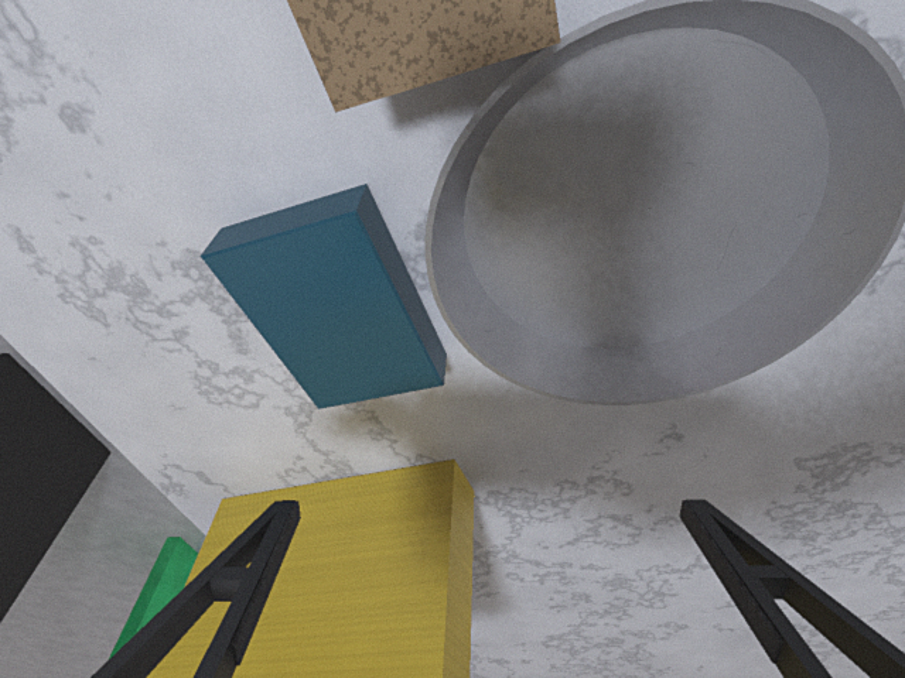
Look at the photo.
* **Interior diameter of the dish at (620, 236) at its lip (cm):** 11.6 centimeters
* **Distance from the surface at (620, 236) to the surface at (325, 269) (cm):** 8.7 centimeters
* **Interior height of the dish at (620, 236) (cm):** 1.8 centimeters
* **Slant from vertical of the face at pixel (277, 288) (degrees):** 90 deg
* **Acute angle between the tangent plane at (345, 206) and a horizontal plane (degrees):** 89 deg
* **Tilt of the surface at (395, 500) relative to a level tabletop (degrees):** 90 deg
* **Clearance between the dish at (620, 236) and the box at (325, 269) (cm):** 1.2 centimeters
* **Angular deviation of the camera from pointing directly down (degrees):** 43 deg
